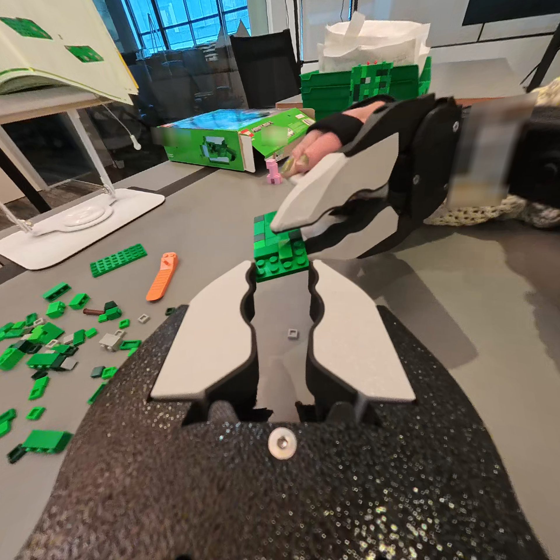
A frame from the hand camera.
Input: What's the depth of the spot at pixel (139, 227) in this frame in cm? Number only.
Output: 36.9
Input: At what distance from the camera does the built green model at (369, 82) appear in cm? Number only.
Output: 40.9
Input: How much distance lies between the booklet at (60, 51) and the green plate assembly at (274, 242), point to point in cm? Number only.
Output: 39.5
